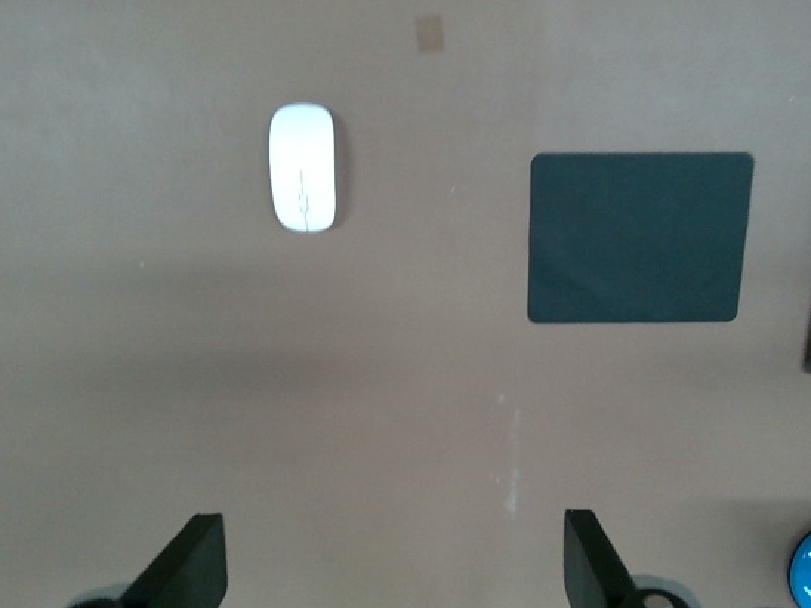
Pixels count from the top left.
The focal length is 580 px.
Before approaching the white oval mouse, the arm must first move 10.8 centimeters left and 19.2 centimeters up.
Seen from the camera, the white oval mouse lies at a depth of 51.1 centimeters.
